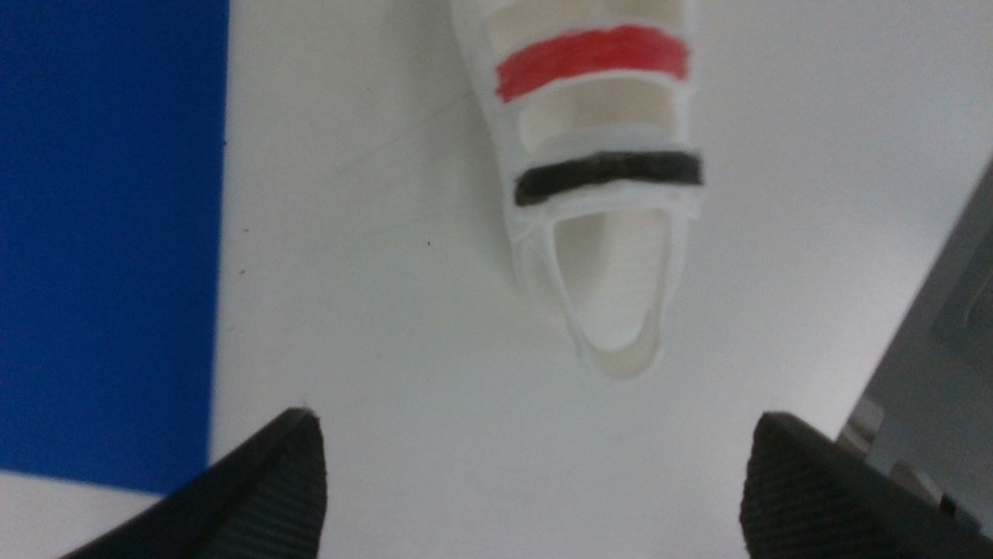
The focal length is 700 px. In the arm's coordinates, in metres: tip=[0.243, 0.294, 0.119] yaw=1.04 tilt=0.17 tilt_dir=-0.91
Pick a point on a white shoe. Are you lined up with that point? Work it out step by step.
White shoe: at (598, 171)
Going straight down, the gripper lands at: (541, 260)
Offset right in the image ≈ 0.011 m
Offset up in the image ≈ 0.034 m
Image right, in the arm's axes = (cos(yaw), sin(yaw)) = (cos(1.04), sin(1.04)) = (0.506, 0.862)
Image up, in the arm's axes = (-sin(yaw), cos(yaw)) = (-0.862, 0.506)
Move = offset right × image right + offset up × image up = 0.011 × (0.506, 0.862) + 0.034 × (-0.862, 0.506) = (-0.024, 0.027) m
Target = tip + move = (0.243, 0.294) + (-0.024, 0.027) = (0.219, 0.321) m
Length of the move = √((-0.024)² + 0.027²) = 0.036 m
Lined up (within 0.02 m)? 0.036 ≥ 0.02, so no
